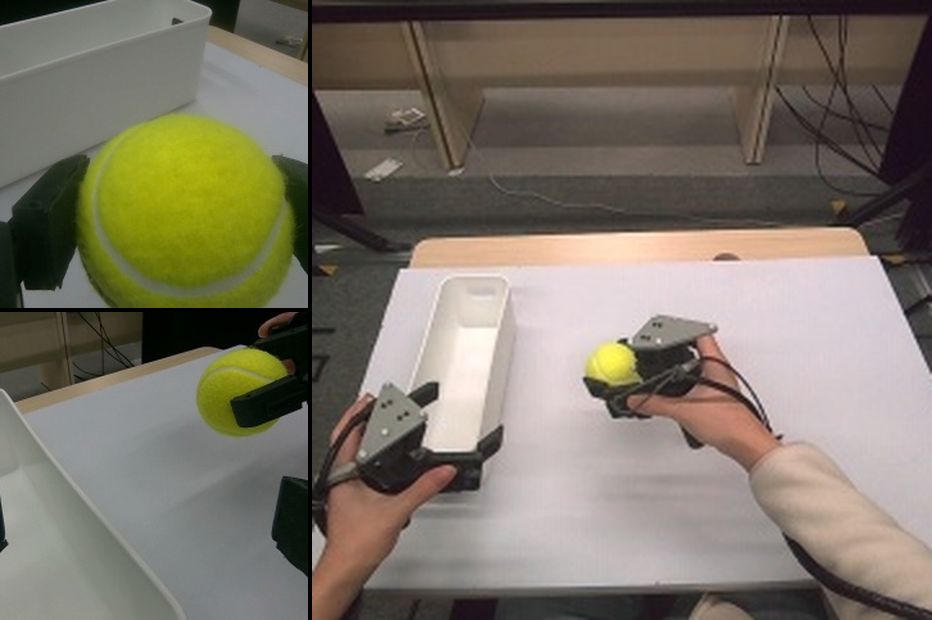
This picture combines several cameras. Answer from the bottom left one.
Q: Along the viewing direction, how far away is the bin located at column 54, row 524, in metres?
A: Around 0.244 metres
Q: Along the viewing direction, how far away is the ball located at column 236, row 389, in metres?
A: Around 0.206 metres
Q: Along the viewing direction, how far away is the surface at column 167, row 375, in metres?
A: Around 0.562 metres
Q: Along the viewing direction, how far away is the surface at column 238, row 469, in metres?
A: Around 0.334 metres
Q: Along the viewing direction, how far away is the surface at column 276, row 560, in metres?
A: Around 0.241 metres
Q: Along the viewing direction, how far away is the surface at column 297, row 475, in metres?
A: Around 0.334 metres
